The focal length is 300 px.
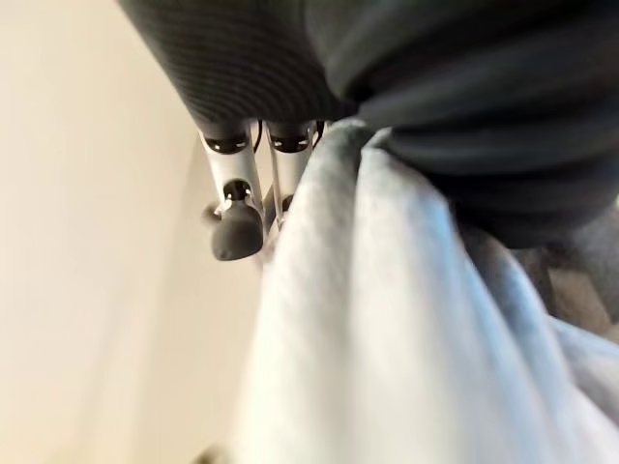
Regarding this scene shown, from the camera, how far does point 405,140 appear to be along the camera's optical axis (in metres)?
0.066

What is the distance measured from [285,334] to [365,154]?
0.169ft

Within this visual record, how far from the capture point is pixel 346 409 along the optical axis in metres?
0.056

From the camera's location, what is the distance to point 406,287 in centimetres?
6.1

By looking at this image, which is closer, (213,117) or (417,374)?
(417,374)

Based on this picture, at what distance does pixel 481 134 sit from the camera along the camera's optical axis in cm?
5.7

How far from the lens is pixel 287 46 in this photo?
6.6 cm

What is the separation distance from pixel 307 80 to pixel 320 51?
0.044 ft

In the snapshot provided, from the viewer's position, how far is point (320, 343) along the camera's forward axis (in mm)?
61

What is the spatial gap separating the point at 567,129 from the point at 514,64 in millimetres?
15

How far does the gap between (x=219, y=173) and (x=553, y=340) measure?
0.119 metres

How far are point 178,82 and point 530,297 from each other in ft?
0.336

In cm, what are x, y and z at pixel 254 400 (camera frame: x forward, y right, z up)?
(6.1, -1.2, -3.0)

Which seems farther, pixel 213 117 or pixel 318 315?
pixel 213 117

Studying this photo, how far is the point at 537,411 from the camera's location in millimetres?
58

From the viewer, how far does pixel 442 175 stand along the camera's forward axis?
6.8 centimetres

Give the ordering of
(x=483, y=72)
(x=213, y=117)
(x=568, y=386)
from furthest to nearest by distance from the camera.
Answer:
(x=213, y=117), (x=568, y=386), (x=483, y=72)

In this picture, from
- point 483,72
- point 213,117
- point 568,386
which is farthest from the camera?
point 213,117

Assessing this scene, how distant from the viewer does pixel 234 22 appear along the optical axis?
0.205 ft

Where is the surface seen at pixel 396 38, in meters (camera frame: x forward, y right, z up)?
(0.048, 0.012, 0.033)

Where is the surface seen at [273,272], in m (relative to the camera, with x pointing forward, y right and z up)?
(0.074, -0.011, -0.006)

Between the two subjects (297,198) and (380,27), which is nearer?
(380,27)

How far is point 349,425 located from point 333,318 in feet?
0.065
